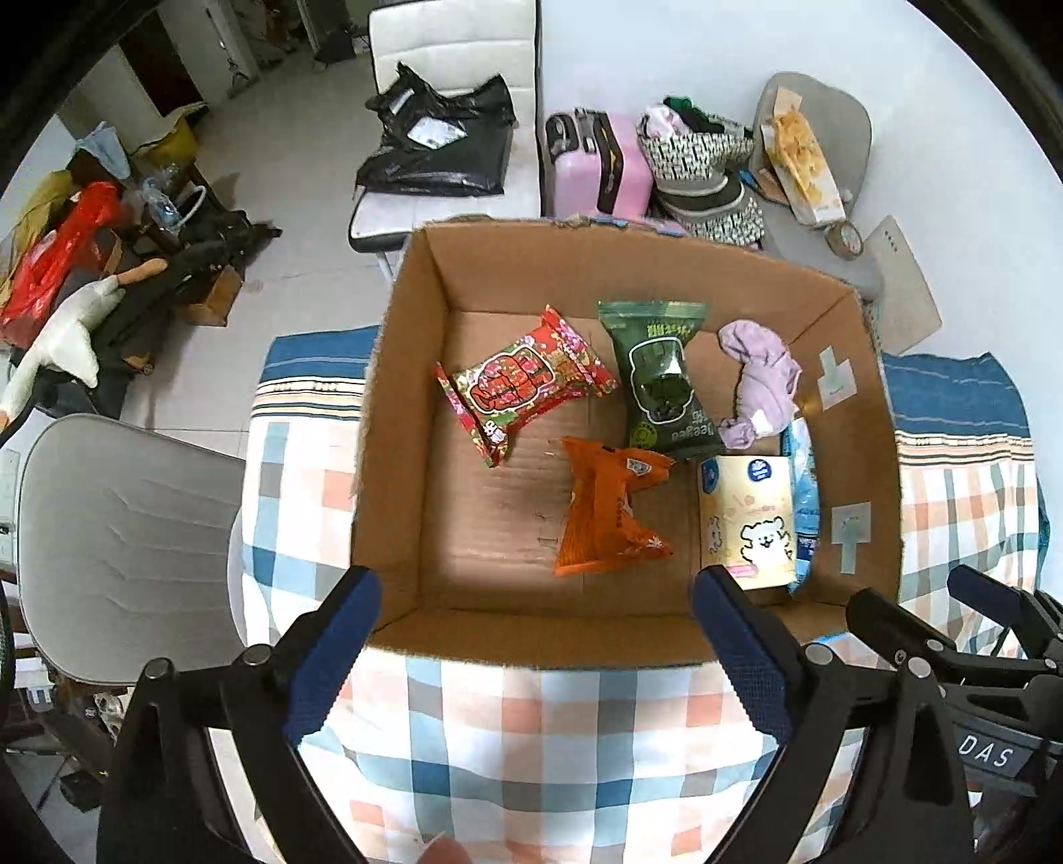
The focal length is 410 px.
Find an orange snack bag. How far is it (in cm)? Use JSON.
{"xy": [603, 535], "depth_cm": 24.4}
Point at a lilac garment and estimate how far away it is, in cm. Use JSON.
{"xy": [765, 409], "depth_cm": 26.4}
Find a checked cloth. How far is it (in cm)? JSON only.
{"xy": [529, 766], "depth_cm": 23.7}
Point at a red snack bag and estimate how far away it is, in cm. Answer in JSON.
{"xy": [548, 367], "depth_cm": 27.9}
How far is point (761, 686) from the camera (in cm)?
6.8
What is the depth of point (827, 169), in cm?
62.7
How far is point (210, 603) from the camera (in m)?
0.494
